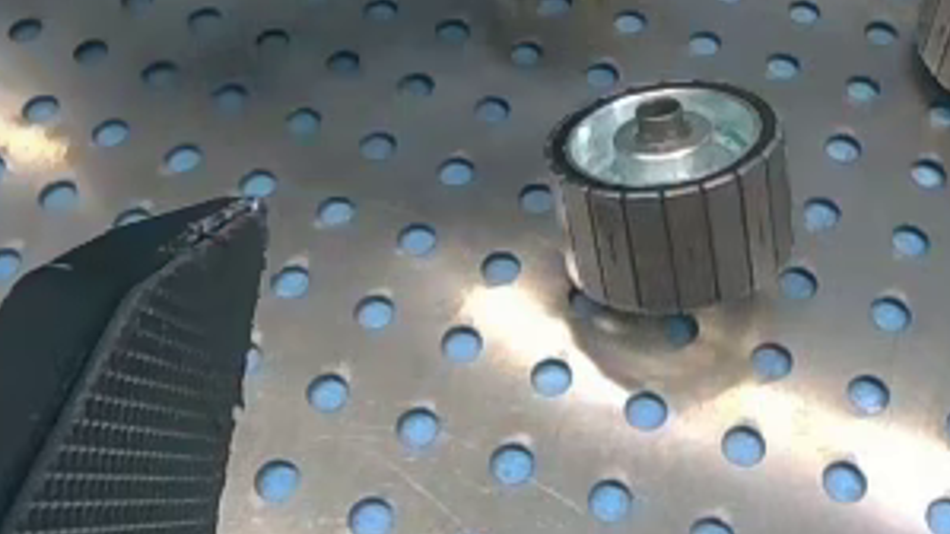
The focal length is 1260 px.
What would you say the width of the metal roller seen at (671, 173) is? Roughly is fine.
around 34 millimeters
what depth is the metal roller seen at (671, 173) at
Roughly is fine.
around 188 millimeters
